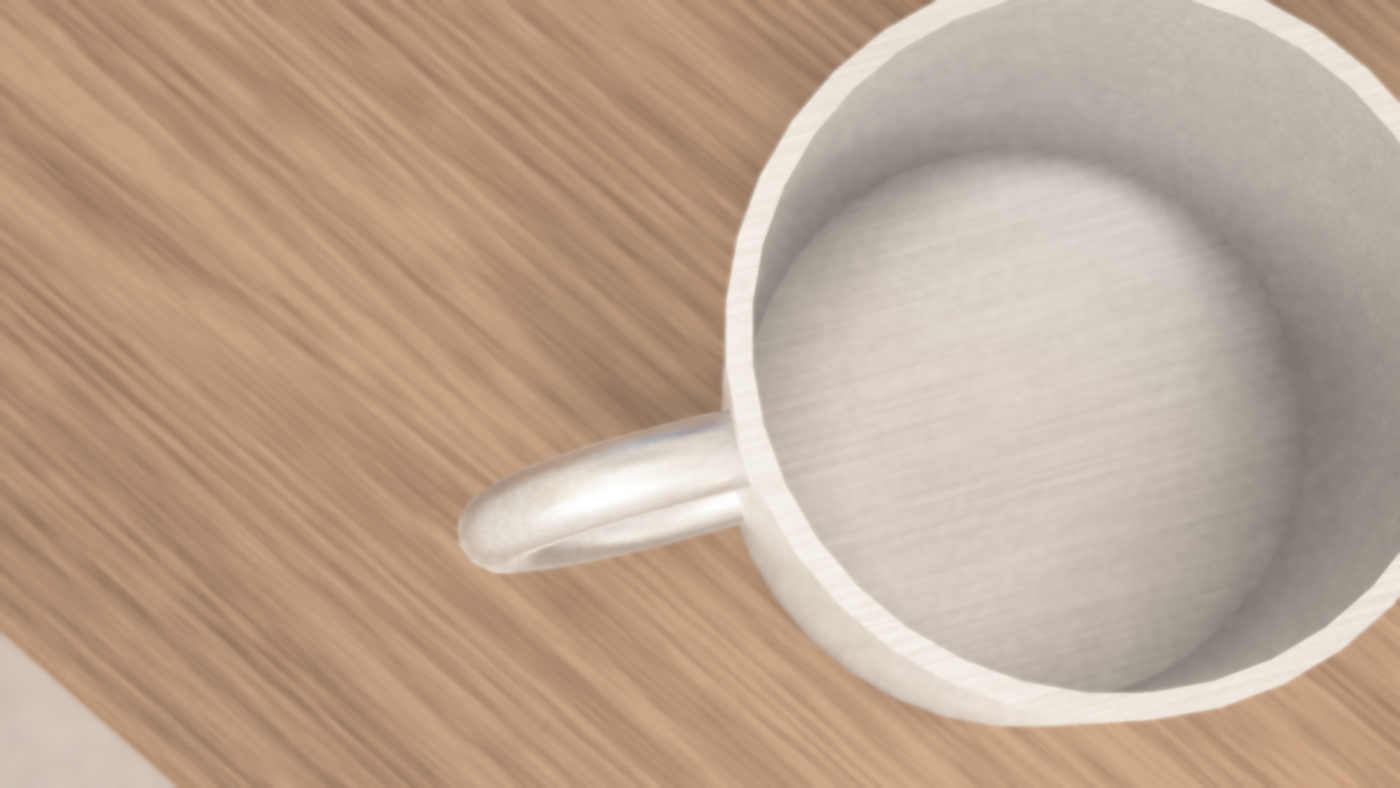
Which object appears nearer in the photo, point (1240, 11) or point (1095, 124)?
point (1240, 11)

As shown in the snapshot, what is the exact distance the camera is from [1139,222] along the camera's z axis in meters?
0.356

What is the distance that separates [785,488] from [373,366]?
10.3cm

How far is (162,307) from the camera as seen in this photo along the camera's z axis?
0.359 m

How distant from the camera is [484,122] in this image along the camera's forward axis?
0.363 m

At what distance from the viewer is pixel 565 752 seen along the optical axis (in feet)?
1.146

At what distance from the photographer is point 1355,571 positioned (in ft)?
0.945

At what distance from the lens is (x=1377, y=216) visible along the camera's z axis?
0.977 ft

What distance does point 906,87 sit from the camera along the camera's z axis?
0.303m

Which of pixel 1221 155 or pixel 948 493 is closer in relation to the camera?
pixel 1221 155

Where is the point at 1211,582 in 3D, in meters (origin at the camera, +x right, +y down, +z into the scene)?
(0.074, 0.027, 0.349)

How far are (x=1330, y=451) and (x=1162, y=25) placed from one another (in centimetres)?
7.4

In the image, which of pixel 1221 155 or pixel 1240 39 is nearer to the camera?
pixel 1240 39

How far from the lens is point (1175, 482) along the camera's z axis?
351 mm

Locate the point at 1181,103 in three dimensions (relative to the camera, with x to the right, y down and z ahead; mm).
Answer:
(64, -39, 319)

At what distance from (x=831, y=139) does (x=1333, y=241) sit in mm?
72

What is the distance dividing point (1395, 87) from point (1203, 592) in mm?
83
